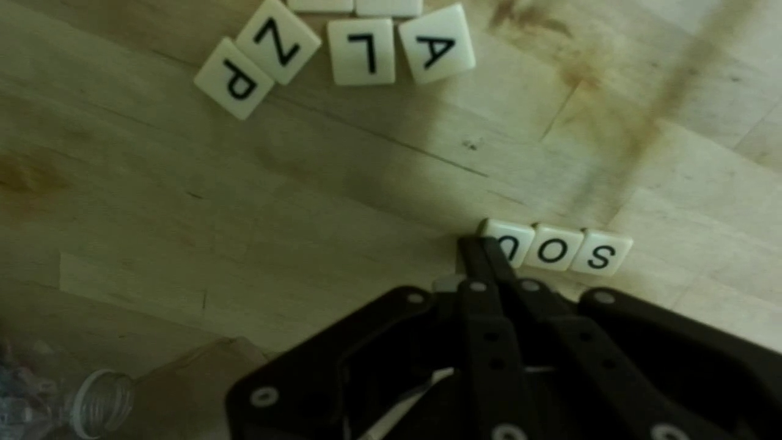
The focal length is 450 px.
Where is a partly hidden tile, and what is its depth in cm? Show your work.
Position in the image: (359, 37)
Opposite edges: (331, 53), (393, 50)
Size in pixels = √((393 − 331)² + (53 − 50)²) = 62 px
Physical size ≈ 1.8 cm
Distance = focal length × physical size / size in pixels = 450 × 1.8 / 62 = 13.1 cm
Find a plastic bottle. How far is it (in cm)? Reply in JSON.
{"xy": [63, 401], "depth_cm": 18.6}
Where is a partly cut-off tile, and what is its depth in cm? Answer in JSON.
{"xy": [603, 251], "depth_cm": 17.4}
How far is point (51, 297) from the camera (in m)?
0.196
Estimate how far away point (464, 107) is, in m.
0.145
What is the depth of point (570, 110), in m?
0.145
